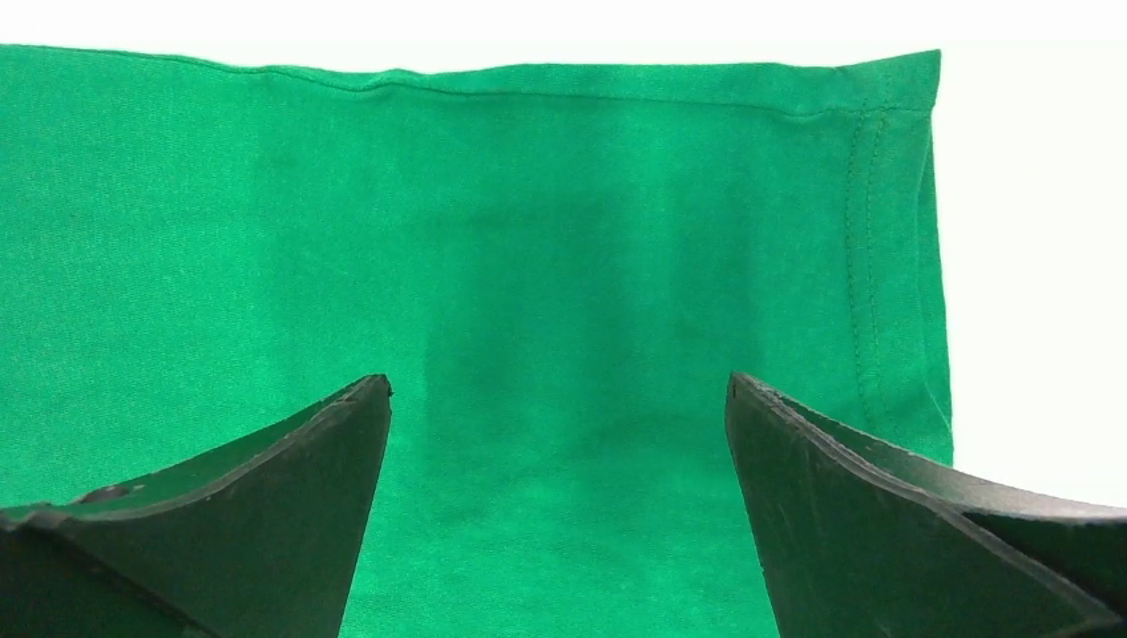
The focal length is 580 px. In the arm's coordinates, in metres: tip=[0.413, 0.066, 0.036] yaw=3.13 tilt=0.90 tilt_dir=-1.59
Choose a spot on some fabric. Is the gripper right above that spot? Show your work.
Fabric: at (545, 238)
Going straight down, the gripper lands at: (555, 378)
Gap right in the image ≈ -0.003 m
Gap up in the image ≈ 0.043 m
Image right, in the arm's axes = (cos(yaw), sin(yaw)) = (cos(3.13), sin(3.13)) = (-1.000, 0.012)
Image up, in the arm's axes = (-sin(yaw), cos(yaw)) = (-0.012, -1.000)
Move = gap right × image right + gap up × image up = -0.003 × (-1.000, 0.012) + 0.043 × (-0.012, -1.000) = (0.002, -0.043) m
Goal = tip + move = (0.413, 0.066) + (0.002, -0.043) = (0.415, 0.023) m
Length of the move = √(0.002² + (-0.043)²) = 0.043 m
Lined up (within 0.02 m)? 0.043 ≥ 0.02, so no
